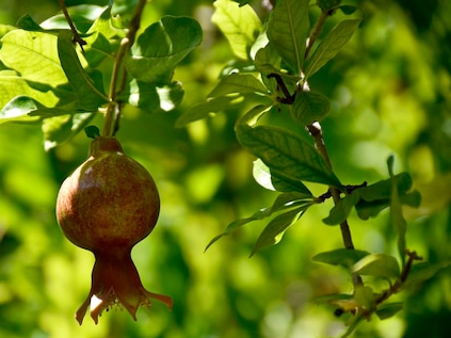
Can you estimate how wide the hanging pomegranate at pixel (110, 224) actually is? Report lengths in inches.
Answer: Roughly 1.7 inches.
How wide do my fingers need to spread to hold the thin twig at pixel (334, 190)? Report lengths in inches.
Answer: Roughly 0.1 inches.
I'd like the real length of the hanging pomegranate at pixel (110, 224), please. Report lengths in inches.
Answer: Roughly 3.0 inches.
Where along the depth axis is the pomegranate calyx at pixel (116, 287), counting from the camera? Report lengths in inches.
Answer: Roughly 24.1 inches.
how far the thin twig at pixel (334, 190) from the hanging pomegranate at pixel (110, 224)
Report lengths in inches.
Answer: Roughly 3.9 inches.
